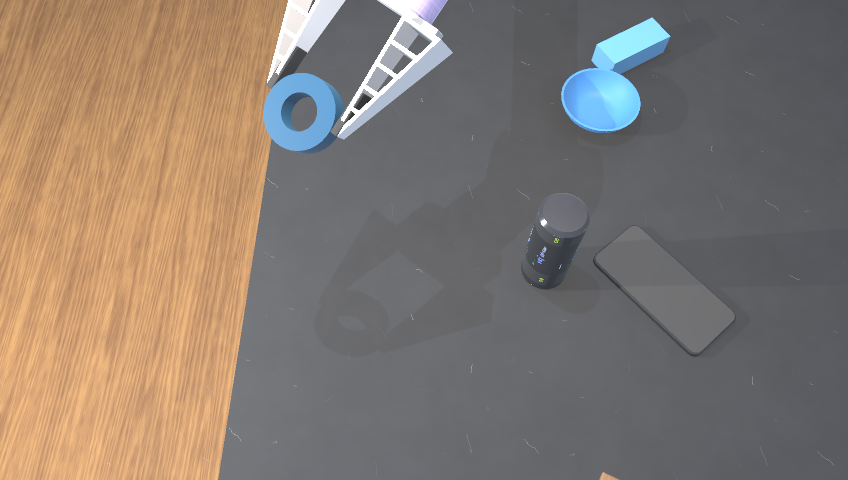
Prompt: Please identify which of the block near (631, 47) and the phone near (664, 290) is nearest the camera.
Response: phone

Prompt: I want to know how far the can near (554, 240) is from the camera. [centimeters] Digits only.
Response: 77.4

Prompt: Distance of point (687, 303) from the lens in centimeters? Digits only.
Response: 86.8

Prompt: Verify: point (546, 243) has smaller depth from the camera than the bowl near (600, 100). Answer yes or no.
Response: yes

Prompt: Please determine whether point (359, 292) is closer to the camera than point (285, 73). Answer yes or no.
Response: no

